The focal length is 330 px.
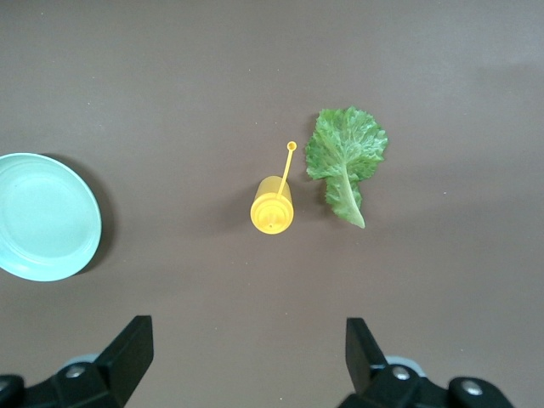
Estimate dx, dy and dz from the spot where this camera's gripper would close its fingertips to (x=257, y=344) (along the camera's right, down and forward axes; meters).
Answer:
(-0.017, 0.177, 0.393)

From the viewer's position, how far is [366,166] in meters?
0.485

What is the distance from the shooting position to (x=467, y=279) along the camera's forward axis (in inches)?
20.71

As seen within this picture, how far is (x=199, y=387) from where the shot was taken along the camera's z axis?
0.578 meters

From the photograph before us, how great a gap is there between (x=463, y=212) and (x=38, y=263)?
0.671 metres

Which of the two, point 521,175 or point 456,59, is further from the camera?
point 521,175

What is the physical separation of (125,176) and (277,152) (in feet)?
0.763

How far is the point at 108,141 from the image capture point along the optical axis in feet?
1.587

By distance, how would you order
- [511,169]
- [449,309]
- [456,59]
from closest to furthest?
[456,59] → [511,169] → [449,309]

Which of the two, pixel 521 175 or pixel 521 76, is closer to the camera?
pixel 521 76

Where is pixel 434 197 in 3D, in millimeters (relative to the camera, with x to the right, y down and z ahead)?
(244, -12, 497)

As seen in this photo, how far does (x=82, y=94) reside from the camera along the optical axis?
0.470 m

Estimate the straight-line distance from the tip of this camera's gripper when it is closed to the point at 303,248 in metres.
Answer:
0.358

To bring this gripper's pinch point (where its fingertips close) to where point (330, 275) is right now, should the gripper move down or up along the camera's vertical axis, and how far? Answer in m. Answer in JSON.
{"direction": "down", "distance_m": 0.053}

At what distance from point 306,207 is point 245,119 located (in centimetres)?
16.0

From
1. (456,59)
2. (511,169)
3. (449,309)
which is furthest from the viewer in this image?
(449,309)

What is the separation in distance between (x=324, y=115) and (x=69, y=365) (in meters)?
0.416

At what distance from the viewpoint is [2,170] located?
0.482 m

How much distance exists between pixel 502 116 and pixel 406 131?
138 millimetres

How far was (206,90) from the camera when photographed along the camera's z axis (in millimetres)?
467

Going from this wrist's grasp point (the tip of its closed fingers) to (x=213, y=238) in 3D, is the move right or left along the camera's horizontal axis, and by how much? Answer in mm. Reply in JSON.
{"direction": "left", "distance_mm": 84}

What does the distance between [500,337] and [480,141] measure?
33.5 centimetres

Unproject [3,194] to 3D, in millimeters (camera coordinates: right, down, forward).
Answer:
(-412, -17, 497)

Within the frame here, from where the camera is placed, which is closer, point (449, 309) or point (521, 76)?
point (521, 76)

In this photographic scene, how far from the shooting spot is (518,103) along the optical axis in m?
0.465

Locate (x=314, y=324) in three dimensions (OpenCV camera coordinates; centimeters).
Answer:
(6.7, 19.8, 54.7)

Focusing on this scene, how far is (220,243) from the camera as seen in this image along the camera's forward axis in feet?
1.697
